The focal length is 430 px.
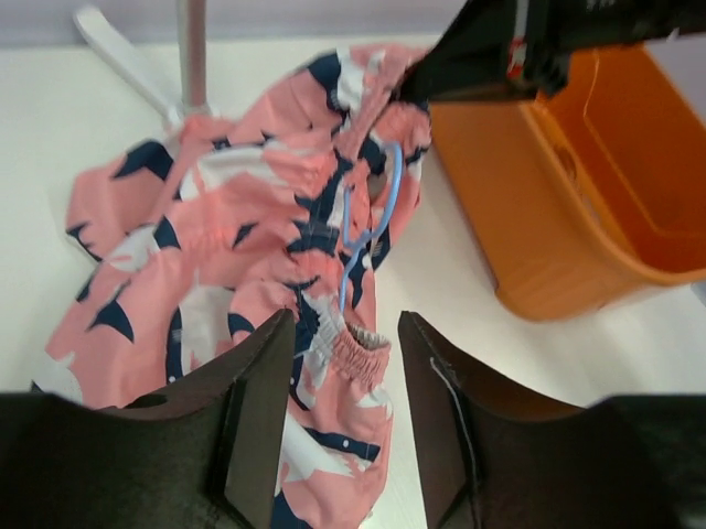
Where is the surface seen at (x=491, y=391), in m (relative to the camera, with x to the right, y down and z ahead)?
(0.026, 0.023, 0.080)

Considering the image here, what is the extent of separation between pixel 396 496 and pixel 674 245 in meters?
0.467

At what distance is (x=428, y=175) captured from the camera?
0.561 metres

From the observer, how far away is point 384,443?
304 mm

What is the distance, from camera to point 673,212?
0.538 m

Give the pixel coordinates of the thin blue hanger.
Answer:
(345,237)

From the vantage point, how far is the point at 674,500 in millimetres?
31

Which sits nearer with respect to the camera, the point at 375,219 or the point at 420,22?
the point at 375,219

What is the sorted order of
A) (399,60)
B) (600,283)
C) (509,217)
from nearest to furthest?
(399,60) < (600,283) < (509,217)

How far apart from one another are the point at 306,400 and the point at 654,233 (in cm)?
52.5

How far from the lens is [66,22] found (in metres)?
0.485

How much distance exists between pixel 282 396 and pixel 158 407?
0.063 m

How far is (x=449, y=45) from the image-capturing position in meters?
0.279

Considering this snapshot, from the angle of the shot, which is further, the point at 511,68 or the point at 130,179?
the point at 130,179

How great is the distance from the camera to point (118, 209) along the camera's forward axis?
0.376 meters

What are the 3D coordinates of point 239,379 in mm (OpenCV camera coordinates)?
(-23, 22, 85)

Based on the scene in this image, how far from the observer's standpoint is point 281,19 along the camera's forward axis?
1.988 feet

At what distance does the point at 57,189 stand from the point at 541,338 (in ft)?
1.736
